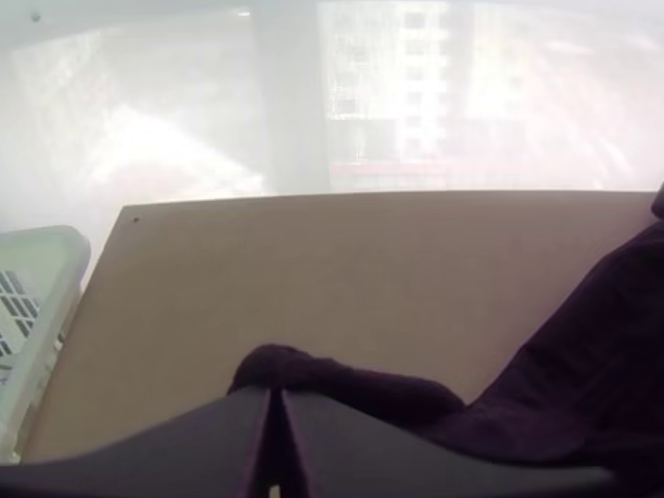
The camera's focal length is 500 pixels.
Operator: For this image, determine the depth of the spot at pixel x=468, y=290.
1: 83 cm
2: 174 cm
3: 19 cm
4: 40 cm
Robot: 4: 40 cm
Operator: Along the viewing direction, how far away is the spot at pixel x=133, y=342?
1: 66 cm
2: 37 cm
3: 120 cm
Robot: 2: 37 cm
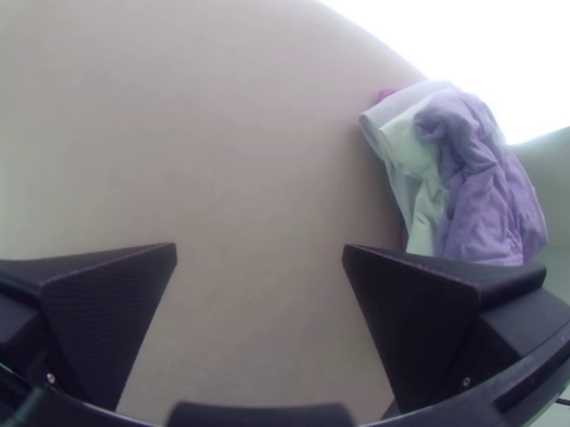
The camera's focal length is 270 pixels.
Operator: For this image, determine the depth of the spot at pixel x=277, y=66.
1: 193 cm
2: 32 cm
3: 105 cm
4: 58 cm
Robot: 2: 32 cm
Operator: Along the viewing direction, how far away is the spot at pixel x=295, y=263?
1: 31 cm
2: 56 cm
Robot: 1: 31 cm
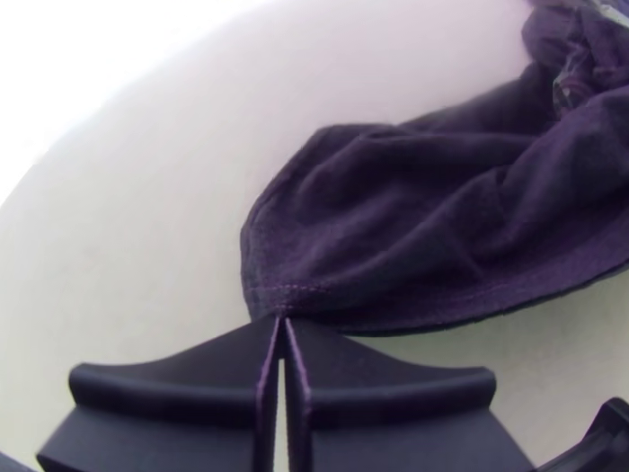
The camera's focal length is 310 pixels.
Operator: For this image, determine the depth of the spot at pixel x=199, y=314.
1: 3 cm
2: 5 cm
3: 9 cm
4: 17 cm
Robot: 4: 17 cm
Operator: Along the viewing direction, how far away is the spot at pixel x=289, y=38?
1: 43 cm
2: 79 cm
3: 23 cm
Robot: 3: 23 cm
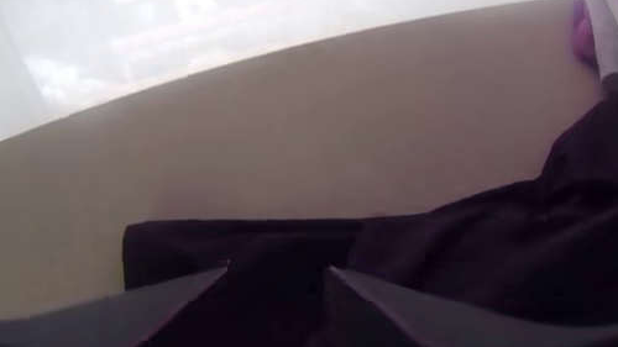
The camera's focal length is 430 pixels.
Operator: For this image, determine the depth of the spot at pixel x=286, y=79.
1: 42 cm
2: 82 cm
Robot: 1: 42 cm
Operator: Along the viewing direction, how far away is the spot at pixel x=559, y=200?
1: 22 cm
2: 32 cm
Robot: 2: 32 cm
